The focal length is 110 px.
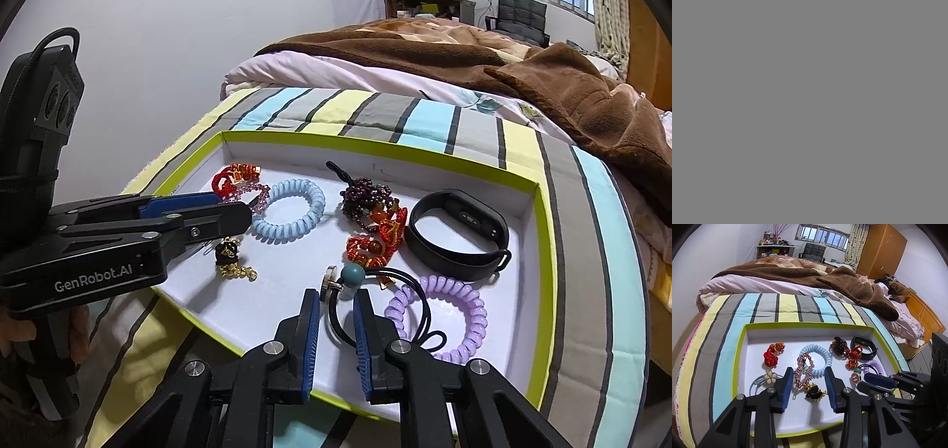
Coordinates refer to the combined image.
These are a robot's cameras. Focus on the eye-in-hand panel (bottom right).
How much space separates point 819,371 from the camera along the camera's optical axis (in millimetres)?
149

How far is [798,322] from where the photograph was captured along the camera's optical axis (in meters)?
0.170

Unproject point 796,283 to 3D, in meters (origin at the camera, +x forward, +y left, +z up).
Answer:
(0.502, 0.066, 0.319)

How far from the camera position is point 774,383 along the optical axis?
0.127 m

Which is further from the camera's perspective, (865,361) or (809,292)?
(809,292)

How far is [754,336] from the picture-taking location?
0.528 feet

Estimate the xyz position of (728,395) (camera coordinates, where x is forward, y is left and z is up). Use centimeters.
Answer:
(9.9, 10.8, -7.1)

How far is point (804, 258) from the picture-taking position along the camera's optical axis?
167.9 centimetres

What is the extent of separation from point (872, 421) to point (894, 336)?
0.762 m

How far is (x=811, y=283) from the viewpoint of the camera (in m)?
0.513

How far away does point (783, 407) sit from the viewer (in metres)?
0.066

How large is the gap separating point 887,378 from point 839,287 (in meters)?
0.512

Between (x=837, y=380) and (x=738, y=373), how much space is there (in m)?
0.114

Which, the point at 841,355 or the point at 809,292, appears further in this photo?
the point at 809,292

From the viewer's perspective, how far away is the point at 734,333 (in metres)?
0.162

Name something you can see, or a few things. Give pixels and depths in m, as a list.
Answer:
- pink clip (804, 370): 0.145 m
- bed (768, 310): 0.219 m
- tray (740, 348): 0.125 m

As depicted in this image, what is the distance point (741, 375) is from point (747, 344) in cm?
5.9

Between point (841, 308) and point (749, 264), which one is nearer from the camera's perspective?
point (841, 308)
